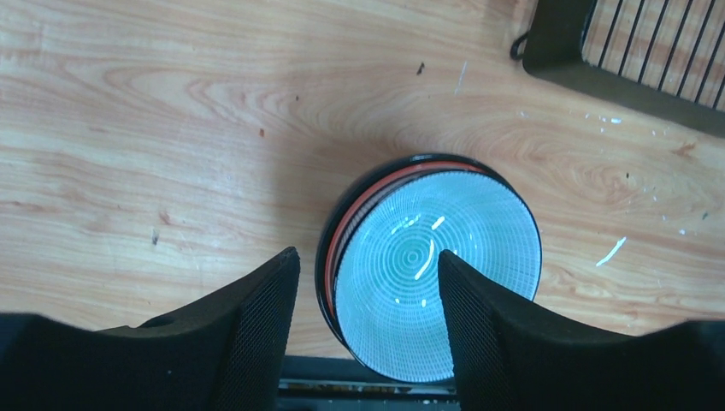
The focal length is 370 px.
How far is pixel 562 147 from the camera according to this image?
0.273 m

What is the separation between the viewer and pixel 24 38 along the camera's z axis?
7.58 inches

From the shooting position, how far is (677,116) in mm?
254

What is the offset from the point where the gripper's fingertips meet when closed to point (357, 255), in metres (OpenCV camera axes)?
(-0.005, 0.004, 0.028)

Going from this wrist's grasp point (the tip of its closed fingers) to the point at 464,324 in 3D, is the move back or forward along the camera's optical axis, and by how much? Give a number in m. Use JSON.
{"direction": "back", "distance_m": 0.044}

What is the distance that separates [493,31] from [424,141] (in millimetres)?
86

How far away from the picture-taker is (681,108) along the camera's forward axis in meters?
0.230

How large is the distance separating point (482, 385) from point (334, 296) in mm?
91

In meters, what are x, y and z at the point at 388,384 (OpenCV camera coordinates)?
(0.015, 0.138, 0.292)

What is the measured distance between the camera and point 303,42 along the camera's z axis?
22.1cm

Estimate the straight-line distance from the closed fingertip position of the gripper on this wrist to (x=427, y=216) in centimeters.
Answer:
5.4

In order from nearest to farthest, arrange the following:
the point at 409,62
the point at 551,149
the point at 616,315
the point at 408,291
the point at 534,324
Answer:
the point at 534,324, the point at 408,291, the point at 409,62, the point at 551,149, the point at 616,315

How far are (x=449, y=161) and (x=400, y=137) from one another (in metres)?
0.079

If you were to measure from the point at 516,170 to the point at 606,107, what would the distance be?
0.085 meters

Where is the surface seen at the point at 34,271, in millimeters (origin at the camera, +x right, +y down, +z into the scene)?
(-199, 37, 217)

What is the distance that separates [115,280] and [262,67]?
0.524 feet

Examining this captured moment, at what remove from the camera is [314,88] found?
8.99 inches

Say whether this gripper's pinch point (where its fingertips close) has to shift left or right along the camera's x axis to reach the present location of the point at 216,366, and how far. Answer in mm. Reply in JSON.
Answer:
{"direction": "left", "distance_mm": 28}

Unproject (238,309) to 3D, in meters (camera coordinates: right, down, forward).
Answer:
(-0.030, 0.023, 0.084)

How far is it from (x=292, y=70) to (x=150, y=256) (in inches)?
5.71

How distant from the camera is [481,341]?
90 millimetres

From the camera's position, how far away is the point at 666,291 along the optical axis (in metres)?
0.327

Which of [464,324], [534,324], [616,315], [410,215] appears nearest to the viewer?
[534,324]

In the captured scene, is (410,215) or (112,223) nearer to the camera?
(410,215)

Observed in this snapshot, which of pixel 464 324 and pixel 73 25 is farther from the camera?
pixel 73 25

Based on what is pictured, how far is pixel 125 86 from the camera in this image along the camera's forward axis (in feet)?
0.678

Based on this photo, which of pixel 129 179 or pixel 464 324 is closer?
pixel 464 324
